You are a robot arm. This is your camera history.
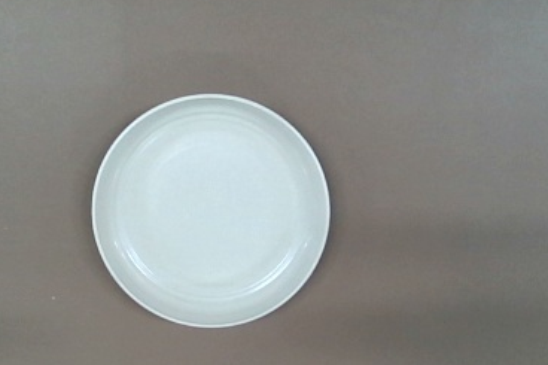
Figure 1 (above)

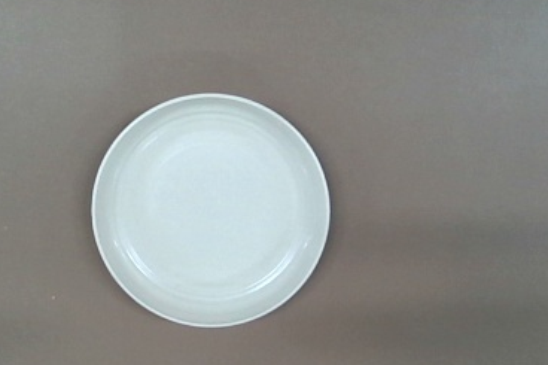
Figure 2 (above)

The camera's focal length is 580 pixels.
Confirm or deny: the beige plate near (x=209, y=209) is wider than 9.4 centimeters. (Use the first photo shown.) yes
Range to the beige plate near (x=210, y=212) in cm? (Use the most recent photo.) 49.9
